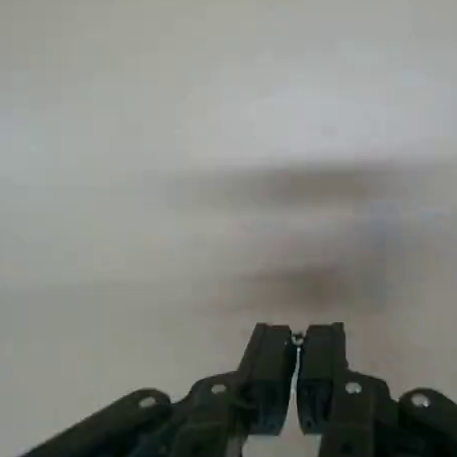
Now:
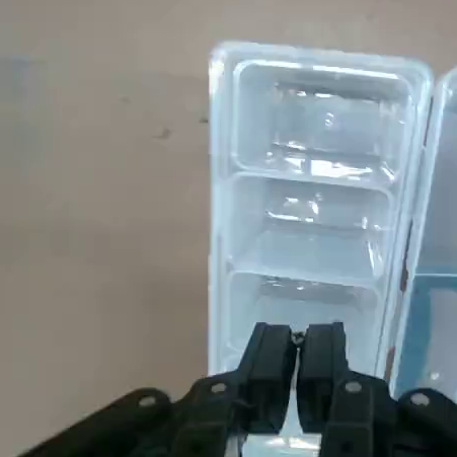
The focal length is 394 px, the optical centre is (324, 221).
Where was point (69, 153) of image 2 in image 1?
[421, 289]
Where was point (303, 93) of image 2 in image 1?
out of view
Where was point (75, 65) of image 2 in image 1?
[434, 204]
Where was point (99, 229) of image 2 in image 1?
[448, 358]
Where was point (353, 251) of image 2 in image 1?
out of view
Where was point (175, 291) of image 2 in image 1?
out of view
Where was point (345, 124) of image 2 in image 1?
out of view
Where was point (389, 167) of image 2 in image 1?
out of view
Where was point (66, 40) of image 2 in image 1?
[427, 182]
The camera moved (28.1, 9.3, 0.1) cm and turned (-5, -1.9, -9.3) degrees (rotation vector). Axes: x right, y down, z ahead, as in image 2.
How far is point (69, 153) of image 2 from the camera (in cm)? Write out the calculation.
Match in image 1: (421, 289)
Lens distortion: small
Corrected for the turn = (421, 289) rotated by (5, 1.9, 9.3) degrees = (424, 270)
Parallax in x = 424 - 69 = 355 px
Pixels from centre = 424 - 324 = 100 px
Depth = (focal length * move right - pixels from centre * move ahead) / parallax = (394 * 28.1 - 100 * 0.1) / 355 = (11071.4 - 10) / 355 = 11061.4 / 355 = 31.2 cm
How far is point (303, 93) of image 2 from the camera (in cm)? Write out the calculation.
Match in image 1: out of view, so can't triangulate
Depth ~ 28.3 cm
